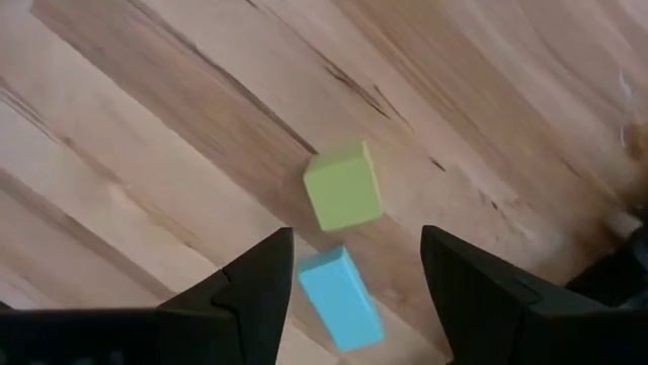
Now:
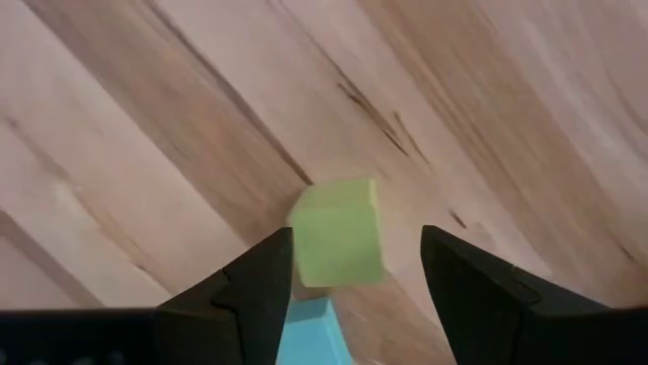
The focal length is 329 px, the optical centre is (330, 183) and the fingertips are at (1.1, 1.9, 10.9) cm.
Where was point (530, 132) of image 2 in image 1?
[483, 84]
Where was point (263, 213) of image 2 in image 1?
[281, 184]
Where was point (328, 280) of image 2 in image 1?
[341, 225]
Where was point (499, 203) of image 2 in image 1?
[468, 146]
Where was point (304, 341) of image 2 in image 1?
[328, 281]
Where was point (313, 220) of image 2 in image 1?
[321, 182]
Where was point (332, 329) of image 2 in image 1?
[351, 268]
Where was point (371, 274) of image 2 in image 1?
[374, 216]
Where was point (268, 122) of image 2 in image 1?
[274, 108]
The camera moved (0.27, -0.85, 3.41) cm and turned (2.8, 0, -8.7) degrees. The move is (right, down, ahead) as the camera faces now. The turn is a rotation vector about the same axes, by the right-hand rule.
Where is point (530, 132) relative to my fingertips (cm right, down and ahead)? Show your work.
Match in image 1: (483, 84)
Lens distortion: small
Corrected for the turn = (483, 84) rotated by (-2.8, 0, 8.7) degrees = (493, 125)
Parallax in x = 493 − 530 = -37 px
Pixels from centre = 493 − 330 = 163 px
Depth = (focal length × move right − pixels from centre × move ahead) ÷ parallax = (329 × 0.27 − 163 × 3.41) ÷ (-37) = (88.83 − 555.83) ÷ (-37) = -467 ÷ (-37) = 12.6 cm
Right of the camera = (x − centre x) × depth ÷ focal length = (530 − 330) × 12.6 ÷ 329 = 7.7 cm
Down from the camera = (y − centre y) × depth ÷ focal length = (132 − 183) × 12.6 ÷ 329 = -2.0 cm
Offset = (right, down, depth) − fingertips = (7.7, -2.0, 12.6) − (1.1, 1.9, 10.9) = (6.6, -3.9, 1.7) cm
Would the fingertips close on that exact spot? no
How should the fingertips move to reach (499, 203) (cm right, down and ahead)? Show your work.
Match in image 1: (468, 146)
Lens distortion: small
Corrected for the turn = (468, 146) rotated by (-2.8, 0, 8.7) degrees = (470, 183)
Parallax in x = 470 − 499 = -29 px
Pixels from centre = 470 − 330 = 140 px
Depth = (focal length × move right − pixels from centre × move ahead) ÷ parallax = (329 × 0.27 − 140 × 3.41) ÷ (-29) = (88.83 − 477.4) ÷ (-29) = -388.57 ÷ (-29) = 13.4 cm
Right of the camera = (x − centre x) × depth ÷ focal length = (499 − 330) × 13.4 ÷ 329 = 6.9 cm
Down from the camera = (y − centre y) × depth ÷ focal length = (203 − 183) × 13.4 ÷ 329 = 0.8 cm
Offset = (right, down, depth) − fingertips = (6.9, 0.8, 13.4) − (1.1, 1.9, 10.9) = (5.8, -1.1, 2.5) cm
Would the fingertips close on that exact spot? no
